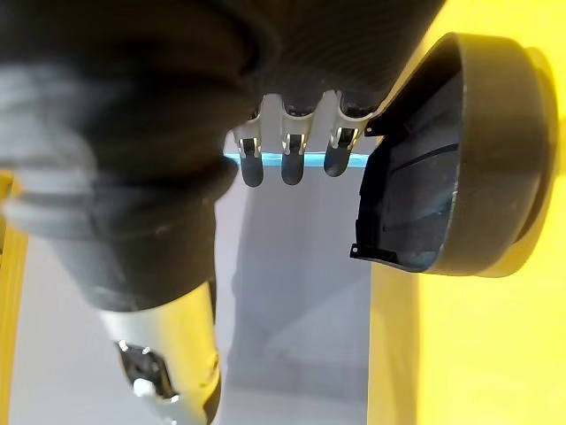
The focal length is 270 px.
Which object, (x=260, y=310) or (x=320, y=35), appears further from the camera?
(x=260, y=310)

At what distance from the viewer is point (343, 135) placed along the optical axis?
0.479ft

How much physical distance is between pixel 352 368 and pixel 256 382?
10.02 inches

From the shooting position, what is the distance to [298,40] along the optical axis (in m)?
0.056

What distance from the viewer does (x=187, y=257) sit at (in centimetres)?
7.7

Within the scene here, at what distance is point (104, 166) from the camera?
1.97 inches

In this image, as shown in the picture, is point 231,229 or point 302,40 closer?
point 302,40

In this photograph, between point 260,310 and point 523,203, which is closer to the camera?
point 523,203

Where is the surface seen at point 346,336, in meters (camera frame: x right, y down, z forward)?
(0.181, 0.292, 0.700)

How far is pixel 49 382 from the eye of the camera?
0.776 metres

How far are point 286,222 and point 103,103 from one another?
71.9 cm

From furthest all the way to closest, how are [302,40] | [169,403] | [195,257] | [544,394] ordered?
[544,394]
[169,403]
[195,257]
[302,40]

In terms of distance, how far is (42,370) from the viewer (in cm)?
78.3

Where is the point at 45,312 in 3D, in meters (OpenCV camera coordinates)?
(-0.697, 0.266, 0.807)

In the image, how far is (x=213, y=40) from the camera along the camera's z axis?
0.043m

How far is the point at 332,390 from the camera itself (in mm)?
690

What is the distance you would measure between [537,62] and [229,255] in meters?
0.700

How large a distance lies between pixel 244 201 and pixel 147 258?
28.48 inches

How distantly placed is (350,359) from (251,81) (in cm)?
76.4

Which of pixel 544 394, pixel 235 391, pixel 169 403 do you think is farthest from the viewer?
pixel 235 391

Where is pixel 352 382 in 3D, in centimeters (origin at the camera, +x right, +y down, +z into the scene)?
(19.2, 40.2, 68.4)

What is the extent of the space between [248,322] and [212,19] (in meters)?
0.769

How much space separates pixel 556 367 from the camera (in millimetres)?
164
